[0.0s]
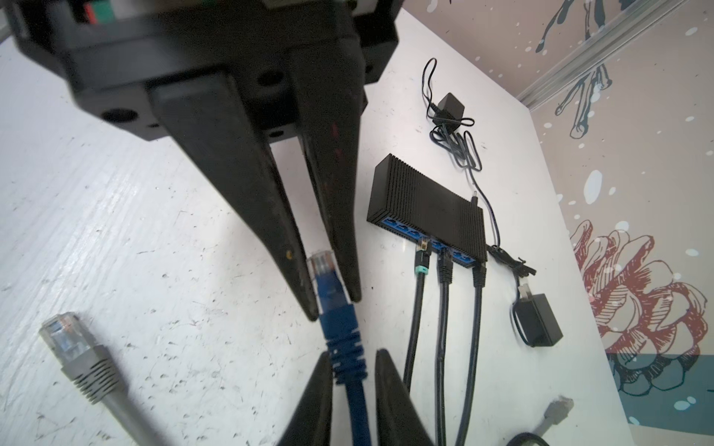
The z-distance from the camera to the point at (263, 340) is 0.168 meters.
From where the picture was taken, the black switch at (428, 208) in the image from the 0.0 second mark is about 0.259 meters away.
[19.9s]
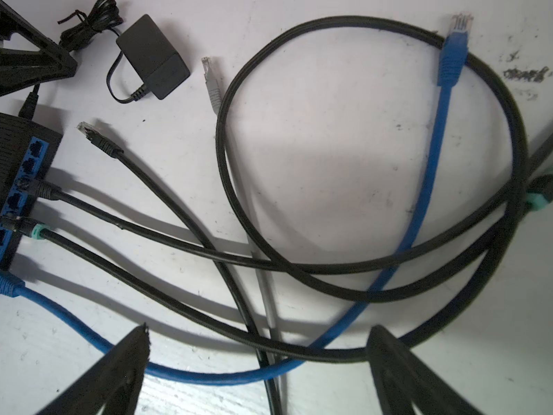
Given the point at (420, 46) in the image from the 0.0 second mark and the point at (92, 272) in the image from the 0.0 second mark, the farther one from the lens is the point at (420, 46) in the image from the 0.0 second mark.
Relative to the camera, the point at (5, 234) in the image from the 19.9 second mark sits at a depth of 0.171 meters.
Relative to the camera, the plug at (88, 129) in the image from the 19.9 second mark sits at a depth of 0.184 meters.
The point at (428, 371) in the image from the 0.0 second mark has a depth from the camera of 0.221 meters.
